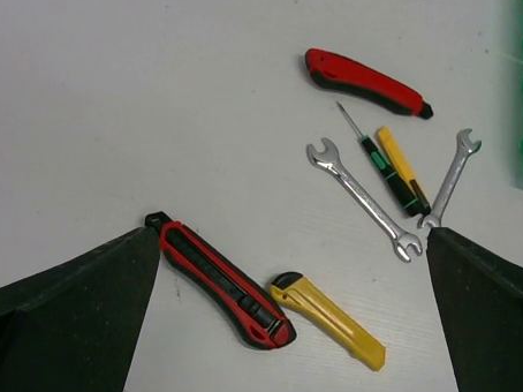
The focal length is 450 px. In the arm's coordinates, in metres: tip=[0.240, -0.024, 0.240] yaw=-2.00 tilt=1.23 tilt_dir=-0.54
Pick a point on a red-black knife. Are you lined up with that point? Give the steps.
Red-black knife: at (226, 285)
Where the gripper would land if it went straight down: (214, 299)
Gap right in the image ≈ 0.008 m
Gap up in the image ≈ 0.010 m
Image right, in the arm's axes = (cos(yaw), sin(yaw)) = (cos(-2.00), sin(-2.00)) = (-0.416, -0.909)
Image up, in the arm's axes = (-sin(yaw), cos(yaw)) = (0.909, -0.416)
Move = gap right × image right + gap up × image up = 0.008 × (-0.416, -0.909) + 0.010 × (0.909, -0.416) = (0.006, -0.011) m
Target = tip + move = (0.240, -0.024) + (0.006, -0.011) = (0.246, -0.035) m
Length of the move = √(0.006² + (-0.011)²) = 0.013 m
Lined up (within 0.02 m)? 0.013 < 0.02, so yes
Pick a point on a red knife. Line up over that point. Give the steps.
Red knife: at (364, 83)
Where the gripper would land if it went straight down: (214, 299)
Gap right in the image ≈ 0.139 m
Gap up in the image ≈ 0.222 m
Image right, in the arm's axes = (cos(yaw), sin(yaw)) = (cos(-2.00), sin(-2.00)) = (-0.416, -0.909)
Image up, in the arm's axes = (-sin(yaw), cos(yaw)) = (0.909, -0.416)
Move = gap right × image right + gap up × image up = 0.139 × (-0.416, -0.909) + 0.222 × (0.909, -0.416) = (0.144, -0.219) m
Target = tip + move = (0.240, -0.024) + (0.144, -0.219) = (0.384, -0.243) m
Length of the move = √(0.144² + (-0.219)²) = 0.262 m
Lined up to begin with (within 0.02 m)? 0.262 ≥ 0.02, so no
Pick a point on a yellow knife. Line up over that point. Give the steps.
Yellow knife: at (327, 321)
Where the gripper would land if it went straight down: (214, 299)
Gap right in the image ≈ 0.099 m
Gap up in the image ≈ -0.016 m
Image right, in the arm's axes = (cos(yaw), sin(yaw)) = (cos(-2.00), sin(-2.00)) = (-0.416, -0.909)
Image up, in the arm's axes = (-sin(yaw), cos(yaw)) = (0.909, -0.416)
Move = gap right × image right + gap up × image up = 0.099 × (-0.416, -0.909) + (-0.016) × (0.909, -0.416) = (-0.056, -0.083) m
Target = tip + move = (0.240, -0.024) + (-0.056, -0.083) = (0.184, -0.107) m
Length of the move = √((-0.056)² + (-0.083)²) = 0.100 m
Lined up to begin with (within 0.02 m)? 0.100 ≥ 0.02, so no
